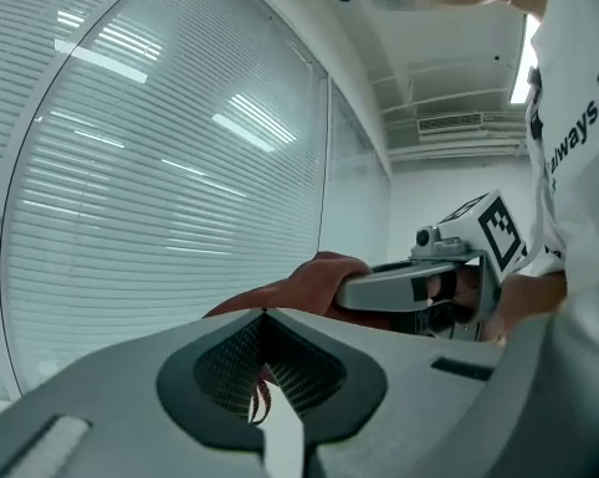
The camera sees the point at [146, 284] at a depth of 33.0 centimetres.
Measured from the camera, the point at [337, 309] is 16.4 centimetres away.
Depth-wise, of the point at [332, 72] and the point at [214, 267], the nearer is the point at [214, 267].
